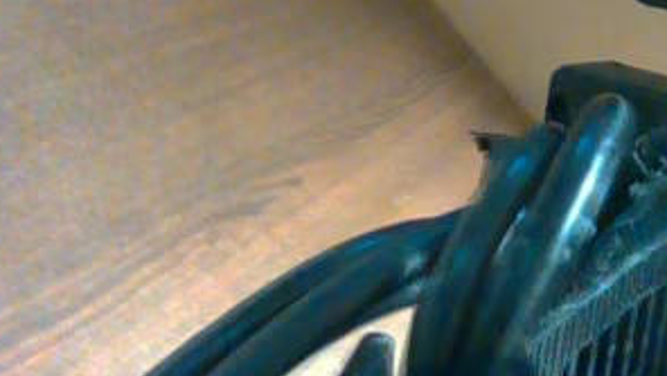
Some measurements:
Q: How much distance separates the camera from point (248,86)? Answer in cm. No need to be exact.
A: Maybe 60 cm.
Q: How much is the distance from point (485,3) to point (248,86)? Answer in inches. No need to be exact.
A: 14 in or so.
